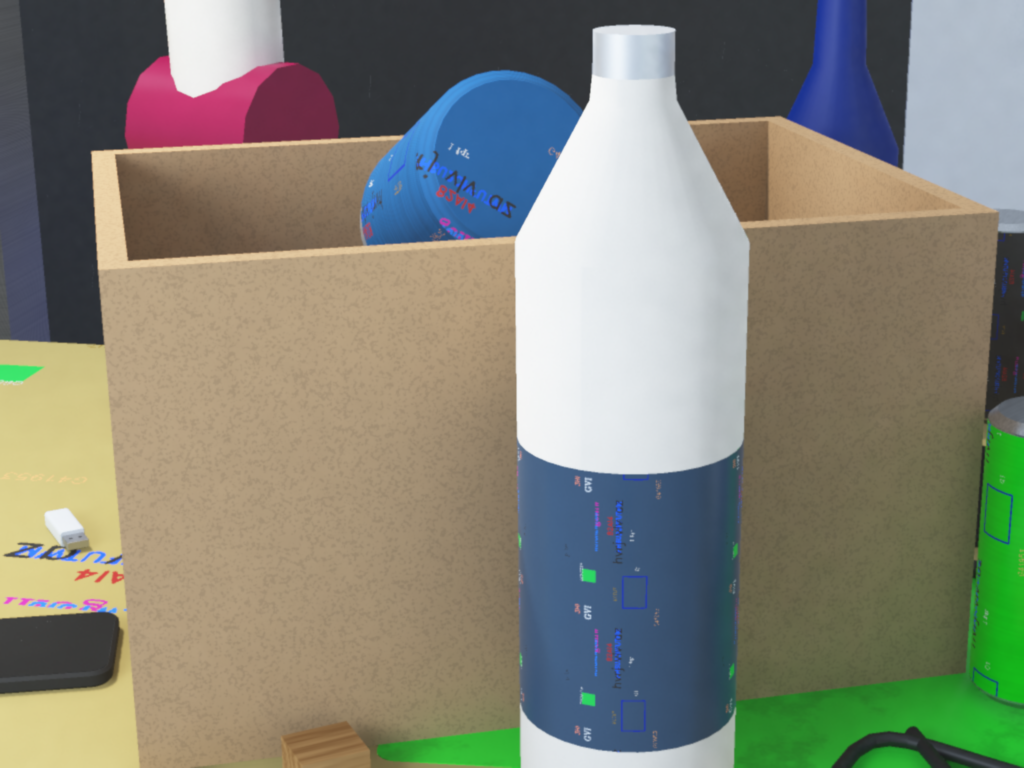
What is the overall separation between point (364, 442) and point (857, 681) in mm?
263

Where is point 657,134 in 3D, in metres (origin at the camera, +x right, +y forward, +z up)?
(0.052, 0.651, 0.090)

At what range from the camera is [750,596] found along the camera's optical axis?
31.84 inches

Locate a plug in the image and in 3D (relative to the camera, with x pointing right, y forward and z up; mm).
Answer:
(66, 529), at (-247, 1004, -81)

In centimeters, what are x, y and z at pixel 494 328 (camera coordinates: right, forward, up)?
(-0.7, 74.4, 2.3)

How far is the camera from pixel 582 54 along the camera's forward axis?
3808mm

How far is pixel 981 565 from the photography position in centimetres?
81.1

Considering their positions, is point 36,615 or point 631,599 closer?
point 631,599

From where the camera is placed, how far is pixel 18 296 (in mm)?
2185

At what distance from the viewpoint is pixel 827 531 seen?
2.650 ft

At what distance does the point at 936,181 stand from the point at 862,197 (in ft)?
5.943

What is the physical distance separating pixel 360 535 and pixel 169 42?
530mm

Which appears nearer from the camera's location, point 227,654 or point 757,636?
point 227,654

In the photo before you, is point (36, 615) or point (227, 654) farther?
point (36, 615)

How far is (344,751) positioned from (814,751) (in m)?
0.202

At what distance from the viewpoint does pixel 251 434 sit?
0.733 m

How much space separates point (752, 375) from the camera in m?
0.776

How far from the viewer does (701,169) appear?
0.660 meters
